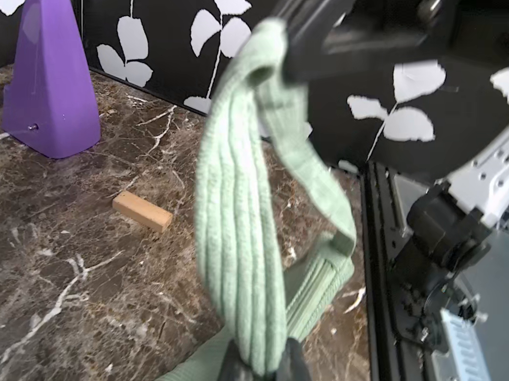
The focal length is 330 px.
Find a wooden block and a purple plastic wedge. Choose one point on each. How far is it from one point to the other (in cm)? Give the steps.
Wooden block: at (129, 205), depth ≈ 42.8 cm
Purple plastic wedge: at (50, 105), depth ≈ 43.5 cm
Gap across the image ≈ 16.2 cm
Depth gap = 43.5 - 42.8 = 0.7 cm
Distance = √(gap across the image² + depth gap²) = √(16.2² + 0.7²) = 16.2 cm
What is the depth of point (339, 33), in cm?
10.7
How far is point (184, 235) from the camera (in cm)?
43.6
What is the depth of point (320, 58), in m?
0.10
